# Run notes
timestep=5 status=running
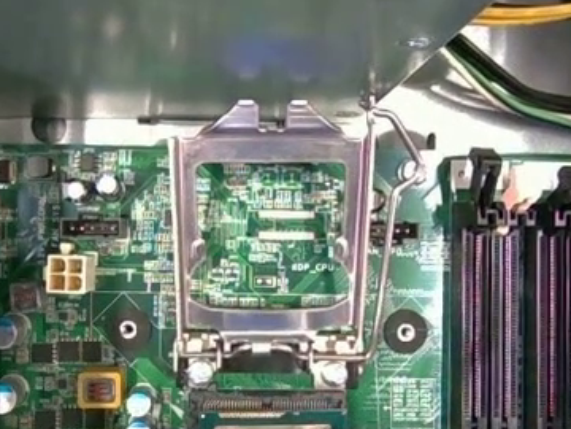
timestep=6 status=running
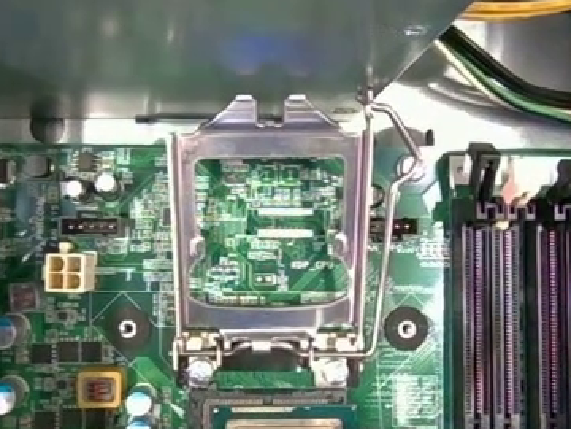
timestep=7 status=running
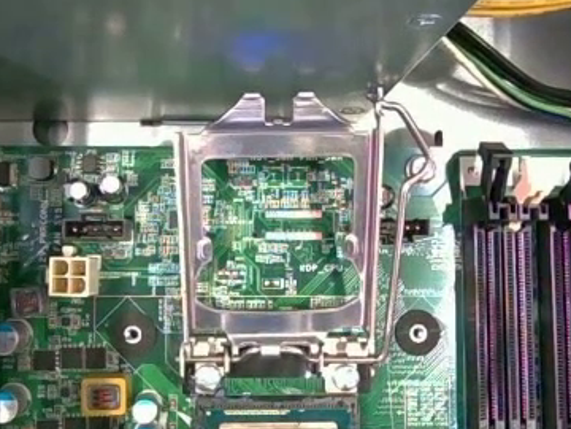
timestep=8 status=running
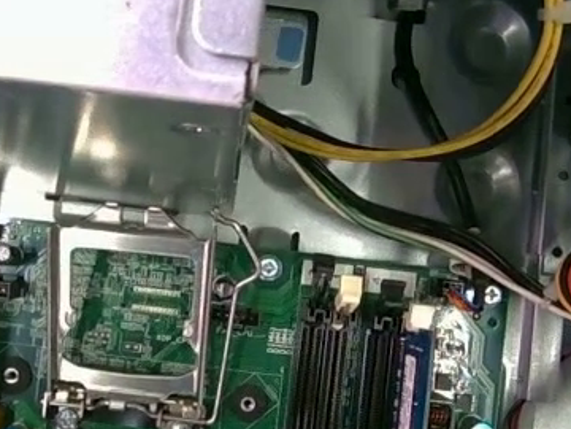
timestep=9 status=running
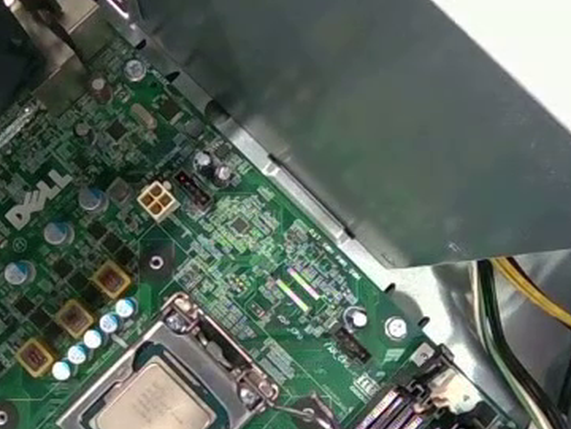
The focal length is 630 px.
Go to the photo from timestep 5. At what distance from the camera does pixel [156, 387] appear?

approx. 167 millimeters

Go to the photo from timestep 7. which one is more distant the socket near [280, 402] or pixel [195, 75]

the socket near [280, 402]

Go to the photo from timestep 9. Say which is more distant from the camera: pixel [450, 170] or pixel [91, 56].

pixel [91, 56]

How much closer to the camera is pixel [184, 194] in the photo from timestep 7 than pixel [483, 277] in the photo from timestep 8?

61 millimeters

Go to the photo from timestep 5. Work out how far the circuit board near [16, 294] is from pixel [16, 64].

approx. 71 millimeters

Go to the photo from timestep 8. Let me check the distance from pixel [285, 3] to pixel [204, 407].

approx. 140 millimeters

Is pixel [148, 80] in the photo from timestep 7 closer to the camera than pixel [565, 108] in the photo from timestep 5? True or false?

true

